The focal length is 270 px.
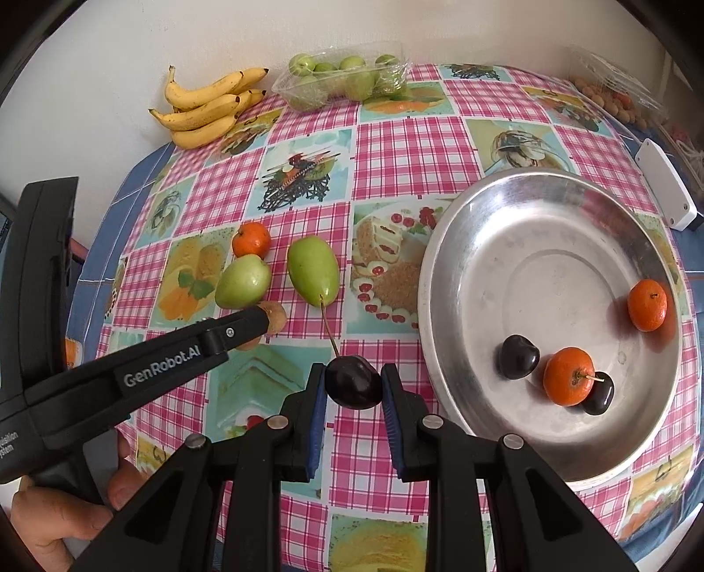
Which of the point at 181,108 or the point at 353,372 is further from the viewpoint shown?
the point at 181,108

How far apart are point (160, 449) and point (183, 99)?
0.535 meters

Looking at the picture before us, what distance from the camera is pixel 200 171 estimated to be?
0.336m

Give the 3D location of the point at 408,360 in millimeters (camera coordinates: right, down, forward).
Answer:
(39, 39, 176)

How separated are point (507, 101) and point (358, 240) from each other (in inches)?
11.39

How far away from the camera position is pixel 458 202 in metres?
0.169

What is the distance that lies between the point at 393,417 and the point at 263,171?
1.007 ft

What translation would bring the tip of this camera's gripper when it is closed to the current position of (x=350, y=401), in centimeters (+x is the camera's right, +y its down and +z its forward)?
(-0.1, 0.6, -1.9)

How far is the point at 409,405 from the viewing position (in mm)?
89

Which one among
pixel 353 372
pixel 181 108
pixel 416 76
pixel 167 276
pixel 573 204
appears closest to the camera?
pixel 353 372

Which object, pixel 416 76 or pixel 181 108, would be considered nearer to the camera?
pixel 416 76

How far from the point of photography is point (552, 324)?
0.154m

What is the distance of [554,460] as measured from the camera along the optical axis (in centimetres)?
11.3

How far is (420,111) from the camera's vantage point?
0.253 meters

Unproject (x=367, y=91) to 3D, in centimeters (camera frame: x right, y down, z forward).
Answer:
(2.2, -27.1, 26.9)

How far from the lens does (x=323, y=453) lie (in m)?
0.166

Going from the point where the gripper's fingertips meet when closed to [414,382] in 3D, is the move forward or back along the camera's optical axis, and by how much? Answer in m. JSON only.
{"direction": "forward", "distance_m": 0.042}

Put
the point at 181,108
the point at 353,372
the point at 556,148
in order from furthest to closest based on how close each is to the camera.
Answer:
the point at 181,108 > the point at 556,148 > the point at 353,372

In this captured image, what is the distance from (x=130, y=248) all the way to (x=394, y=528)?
512 millimetres

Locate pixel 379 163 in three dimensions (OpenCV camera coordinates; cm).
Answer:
(2.8, -13.8, 24.2)

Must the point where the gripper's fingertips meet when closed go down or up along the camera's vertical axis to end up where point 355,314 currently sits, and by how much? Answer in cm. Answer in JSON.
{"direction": "up", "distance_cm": 2.7}

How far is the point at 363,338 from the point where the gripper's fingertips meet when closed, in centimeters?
6.2

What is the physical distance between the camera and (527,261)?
0.570ft

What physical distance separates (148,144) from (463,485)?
834 millimetres

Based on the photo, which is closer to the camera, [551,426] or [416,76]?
[551,426]

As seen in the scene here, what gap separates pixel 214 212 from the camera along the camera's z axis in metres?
0.287

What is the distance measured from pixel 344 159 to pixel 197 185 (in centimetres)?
23.3
